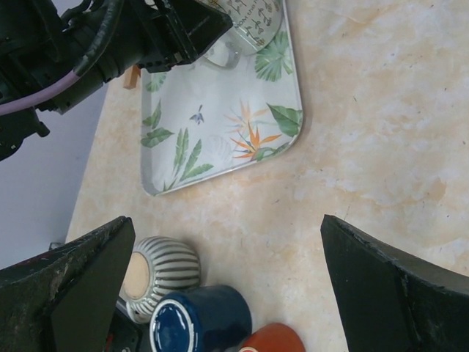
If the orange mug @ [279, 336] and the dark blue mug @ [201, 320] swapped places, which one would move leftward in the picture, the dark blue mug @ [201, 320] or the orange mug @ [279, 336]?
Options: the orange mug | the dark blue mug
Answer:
the orange mug
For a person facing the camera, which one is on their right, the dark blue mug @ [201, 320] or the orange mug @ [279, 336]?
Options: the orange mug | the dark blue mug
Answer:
the dark blue mug
